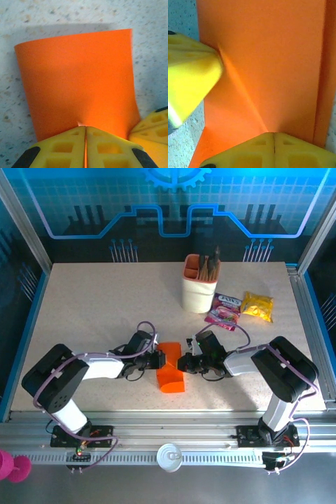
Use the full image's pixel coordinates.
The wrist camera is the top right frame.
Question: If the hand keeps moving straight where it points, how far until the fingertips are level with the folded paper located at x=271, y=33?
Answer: 17 millimetres ahead.

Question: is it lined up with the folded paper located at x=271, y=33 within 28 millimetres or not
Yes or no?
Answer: no

